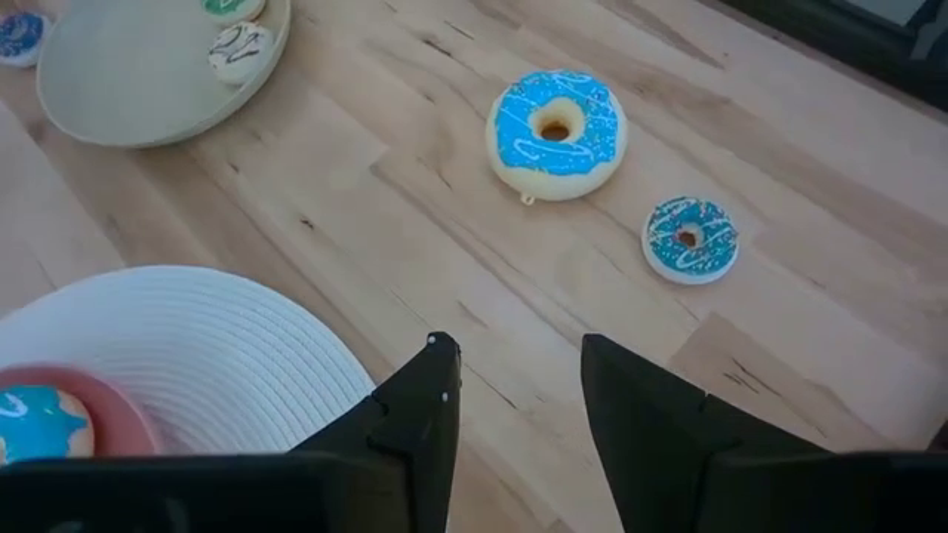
Operator: Hey, how wide's the tiny blue donut at column 689, row 234? Reply in plain English.
Robot: Close to 2 inches.
Operator: Range to the tiny blue donut at column 689, row 234? Reply in plain English.
Robot: Looks like 10 inches.
